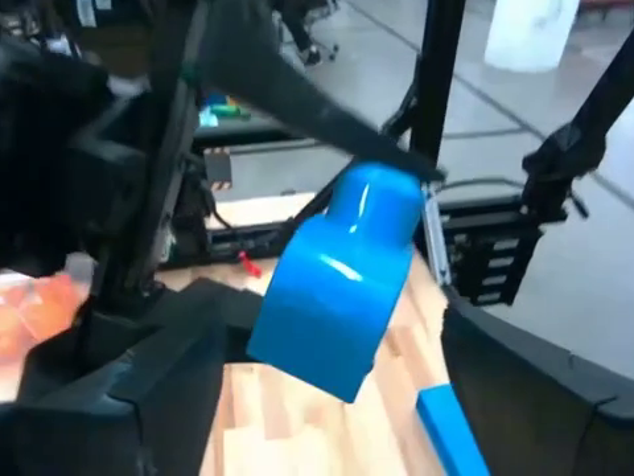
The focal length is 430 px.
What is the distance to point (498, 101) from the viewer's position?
367.5cm

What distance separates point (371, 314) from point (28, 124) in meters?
0.10

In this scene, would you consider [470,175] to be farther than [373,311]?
Yes

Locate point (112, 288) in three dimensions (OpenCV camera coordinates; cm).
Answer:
(-6.1, 1.5, 12.5)

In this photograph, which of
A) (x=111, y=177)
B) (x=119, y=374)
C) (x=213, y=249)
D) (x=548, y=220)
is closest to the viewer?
(x=119, y=374)

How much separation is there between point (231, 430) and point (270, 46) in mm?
437

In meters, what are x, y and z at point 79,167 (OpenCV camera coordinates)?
(-0.061, -0.018, 0.107)

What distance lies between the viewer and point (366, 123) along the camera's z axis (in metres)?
0.12

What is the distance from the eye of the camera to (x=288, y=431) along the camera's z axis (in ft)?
1.49

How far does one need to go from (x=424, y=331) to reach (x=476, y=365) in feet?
1.65

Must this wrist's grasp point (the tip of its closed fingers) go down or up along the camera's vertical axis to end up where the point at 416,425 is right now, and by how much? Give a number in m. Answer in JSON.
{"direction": "down", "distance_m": 0.181}

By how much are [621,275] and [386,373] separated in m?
1.95

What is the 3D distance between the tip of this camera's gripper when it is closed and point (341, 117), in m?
0.05

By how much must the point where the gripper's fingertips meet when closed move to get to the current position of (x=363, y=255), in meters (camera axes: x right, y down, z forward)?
(0.007, -0.016, 0.000)

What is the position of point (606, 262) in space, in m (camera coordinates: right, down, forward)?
(1.352, 0.115, 2.047)

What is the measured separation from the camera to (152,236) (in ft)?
0.43

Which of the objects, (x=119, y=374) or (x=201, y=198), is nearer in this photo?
(x=119, y=374)

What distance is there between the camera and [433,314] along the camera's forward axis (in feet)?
1.95

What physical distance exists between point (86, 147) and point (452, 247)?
0.71m

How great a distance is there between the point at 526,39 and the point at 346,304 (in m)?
4.71

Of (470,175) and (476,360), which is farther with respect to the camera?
(470,175)

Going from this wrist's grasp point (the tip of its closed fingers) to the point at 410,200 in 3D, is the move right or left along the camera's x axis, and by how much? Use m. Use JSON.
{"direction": "right", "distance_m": 0.020}

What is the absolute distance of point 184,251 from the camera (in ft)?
2.16

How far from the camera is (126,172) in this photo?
11.1cm

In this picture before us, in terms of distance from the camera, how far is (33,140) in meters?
0.10

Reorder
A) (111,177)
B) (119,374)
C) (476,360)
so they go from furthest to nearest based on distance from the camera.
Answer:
(111,177)
(476,360)
(119,374)

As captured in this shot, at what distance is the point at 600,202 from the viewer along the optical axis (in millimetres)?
2464
